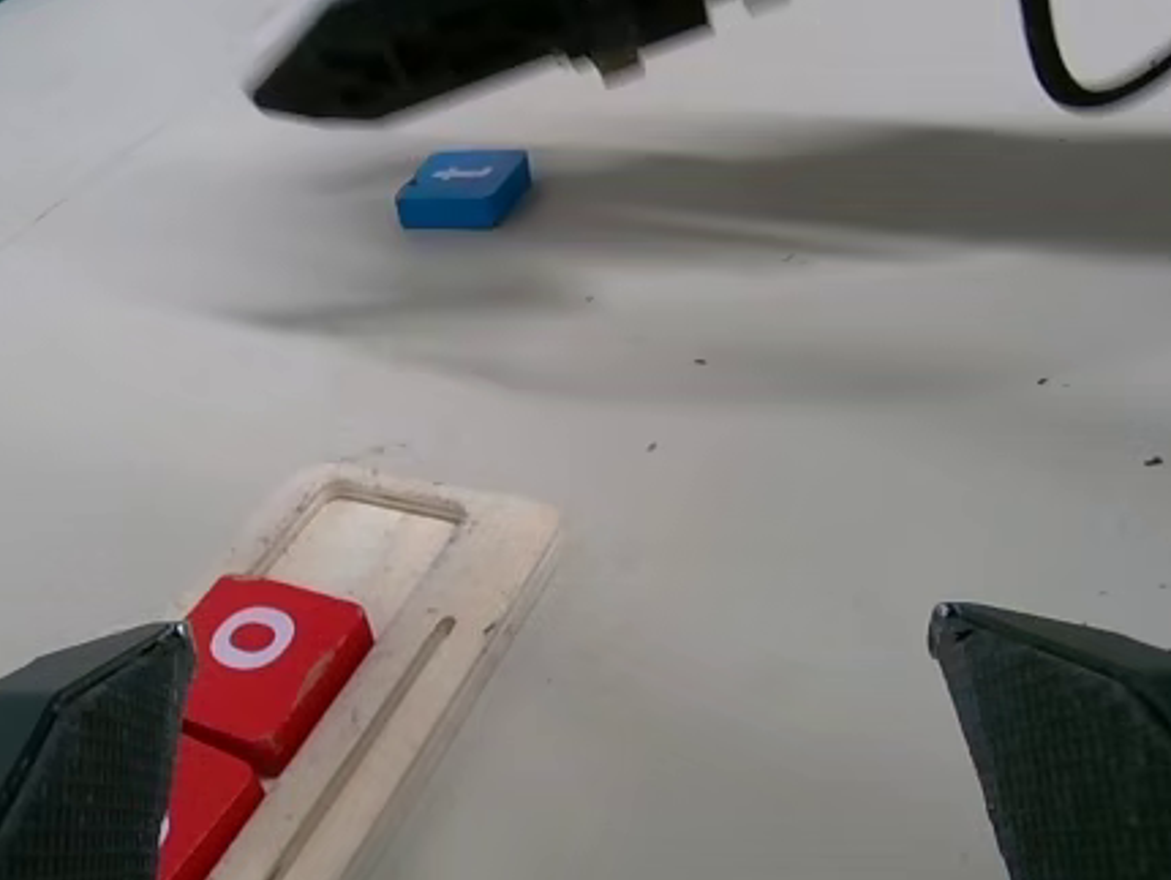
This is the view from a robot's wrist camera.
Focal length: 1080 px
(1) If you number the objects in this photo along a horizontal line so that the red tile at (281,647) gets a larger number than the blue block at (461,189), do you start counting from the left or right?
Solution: right
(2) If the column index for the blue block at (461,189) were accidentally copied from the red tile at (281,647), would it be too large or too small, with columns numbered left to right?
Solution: too small
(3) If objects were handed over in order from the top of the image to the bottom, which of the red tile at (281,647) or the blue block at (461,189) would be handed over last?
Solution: the red tile
